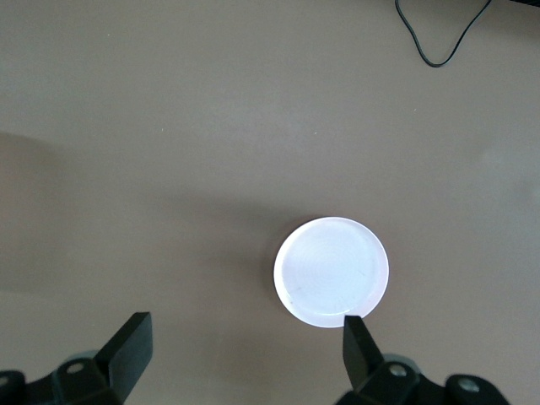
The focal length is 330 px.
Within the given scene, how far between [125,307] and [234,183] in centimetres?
28.2

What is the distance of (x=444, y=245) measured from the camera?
0.54 meters

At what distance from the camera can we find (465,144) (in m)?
0.52

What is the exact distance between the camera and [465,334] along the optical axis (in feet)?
1.83

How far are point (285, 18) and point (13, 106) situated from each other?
0.44 m

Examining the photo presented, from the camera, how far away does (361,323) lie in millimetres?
138

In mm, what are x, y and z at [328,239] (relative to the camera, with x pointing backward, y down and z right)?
(-526, 57, 91)

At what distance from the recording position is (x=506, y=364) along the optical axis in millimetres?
567

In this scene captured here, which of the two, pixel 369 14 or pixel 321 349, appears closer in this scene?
pixel 369 14

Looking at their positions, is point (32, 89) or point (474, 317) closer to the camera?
point (32, 89)

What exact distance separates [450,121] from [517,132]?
111 millimetres

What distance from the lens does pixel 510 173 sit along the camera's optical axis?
0.52 metres

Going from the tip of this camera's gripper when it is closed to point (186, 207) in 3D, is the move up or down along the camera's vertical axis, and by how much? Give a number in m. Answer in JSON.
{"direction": "up", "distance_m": 0.054}

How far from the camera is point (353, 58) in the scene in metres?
0.50

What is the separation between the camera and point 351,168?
1.711 ft

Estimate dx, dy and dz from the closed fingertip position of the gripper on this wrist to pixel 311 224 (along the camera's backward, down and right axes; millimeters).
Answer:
(-352, -28, 73)

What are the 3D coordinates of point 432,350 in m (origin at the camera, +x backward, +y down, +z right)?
(-0.562, 0.255, 0.278)

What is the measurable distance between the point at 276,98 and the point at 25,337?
583 mm

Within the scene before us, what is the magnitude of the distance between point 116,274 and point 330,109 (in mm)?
442

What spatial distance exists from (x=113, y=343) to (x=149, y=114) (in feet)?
1.49

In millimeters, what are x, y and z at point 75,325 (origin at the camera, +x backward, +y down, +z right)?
(-552, 207, -336)

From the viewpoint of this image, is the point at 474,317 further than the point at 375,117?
Yes

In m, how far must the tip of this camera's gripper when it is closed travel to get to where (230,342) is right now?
0.44

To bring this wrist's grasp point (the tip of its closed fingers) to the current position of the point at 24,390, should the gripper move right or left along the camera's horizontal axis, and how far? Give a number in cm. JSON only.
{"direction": "left", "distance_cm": 6.6}

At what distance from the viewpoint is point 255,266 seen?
0.54 m
